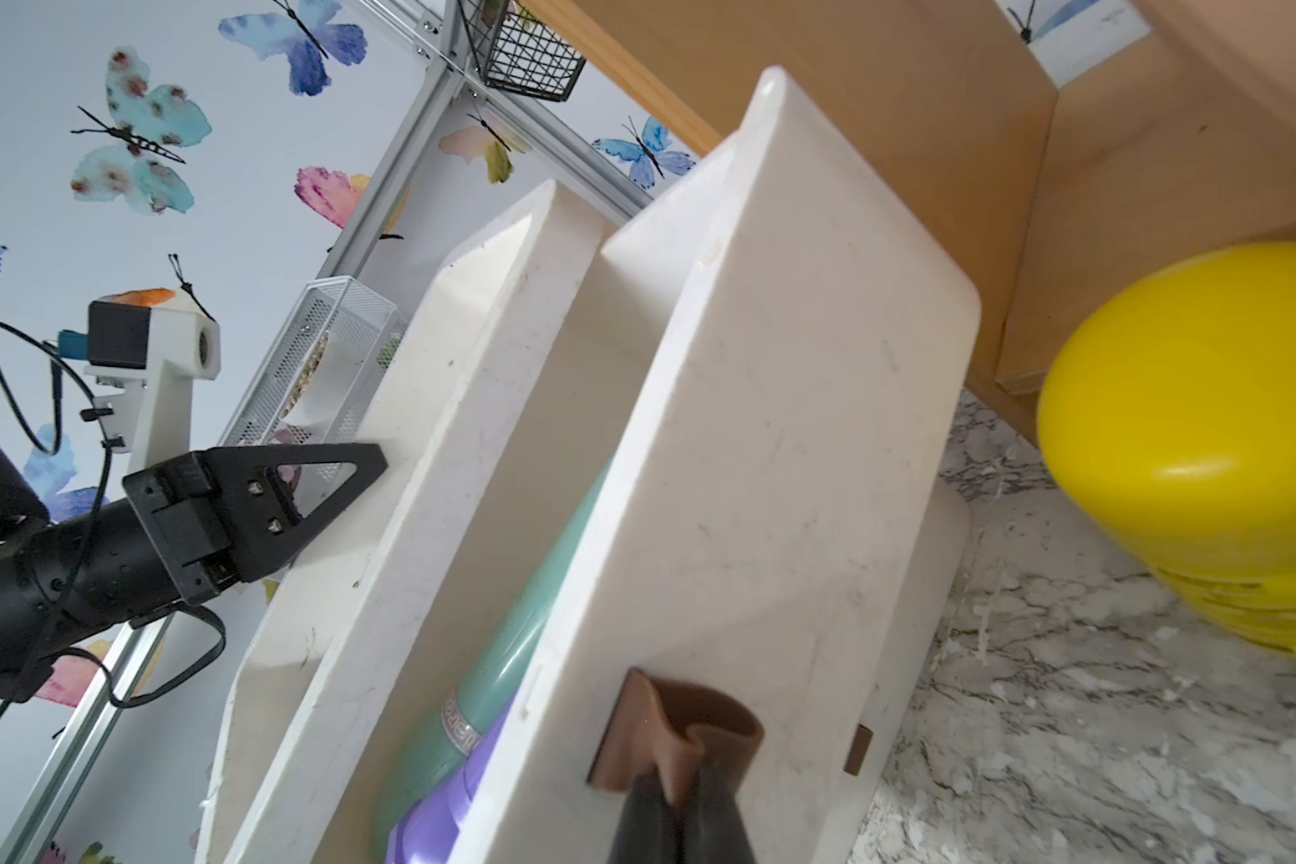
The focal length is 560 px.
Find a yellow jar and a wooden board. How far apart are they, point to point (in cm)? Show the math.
Yellow jar: pixel (1252, 400), depth ≈ 12.2 cm
Wooden board: pixel (918, 69), depth ≈ 21.9 cm
Gap in the image plane ≈ 13.8 cm
Depth gap = 21.9 - 12.2 = 9.7 cm
Total distance = √(gap in the image plane² + depth gap²) = √(13.8² + 9.7²) = 16.9 cm
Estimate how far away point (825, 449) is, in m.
0.120
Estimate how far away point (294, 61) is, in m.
0.635
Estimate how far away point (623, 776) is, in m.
0.094
